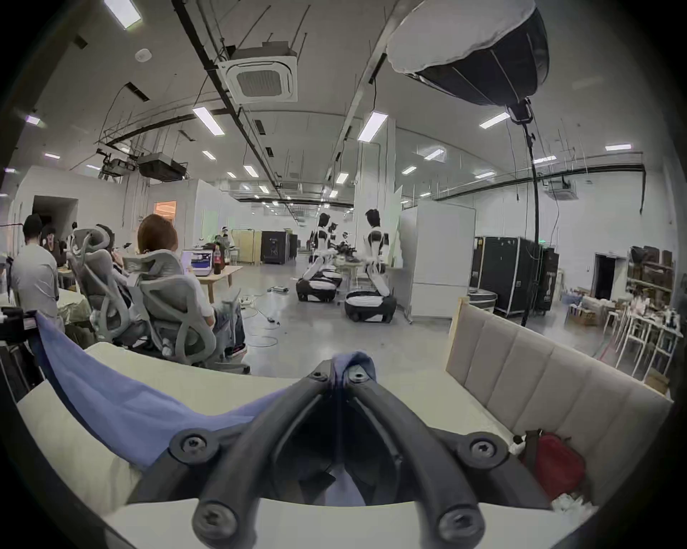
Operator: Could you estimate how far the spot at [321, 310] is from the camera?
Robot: The camera is 311.8 cm from the spot at [321, 310].
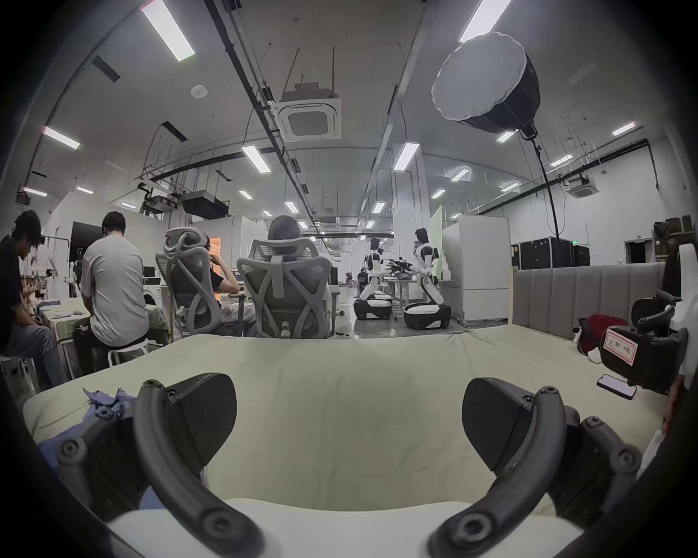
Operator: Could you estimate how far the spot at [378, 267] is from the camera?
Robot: The camera is 375.4 cm from the spot at [378, 267].
